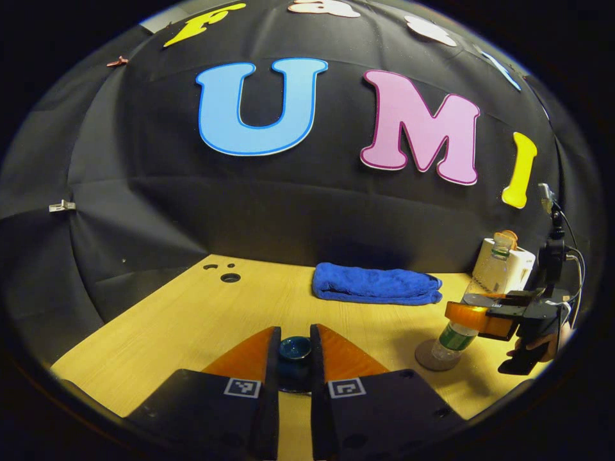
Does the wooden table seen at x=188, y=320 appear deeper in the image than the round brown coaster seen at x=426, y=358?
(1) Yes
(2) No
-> (1)
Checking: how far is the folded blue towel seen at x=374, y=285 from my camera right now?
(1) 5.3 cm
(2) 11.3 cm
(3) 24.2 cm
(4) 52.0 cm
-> (4)
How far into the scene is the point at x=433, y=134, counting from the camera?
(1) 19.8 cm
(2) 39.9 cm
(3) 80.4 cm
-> (2)
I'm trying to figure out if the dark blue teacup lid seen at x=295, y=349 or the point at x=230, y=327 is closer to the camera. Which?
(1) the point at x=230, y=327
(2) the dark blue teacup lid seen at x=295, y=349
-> (2)
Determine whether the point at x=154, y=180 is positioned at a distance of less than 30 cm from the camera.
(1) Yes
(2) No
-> (2)
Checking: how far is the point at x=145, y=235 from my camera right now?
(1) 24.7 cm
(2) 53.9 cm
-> (2)
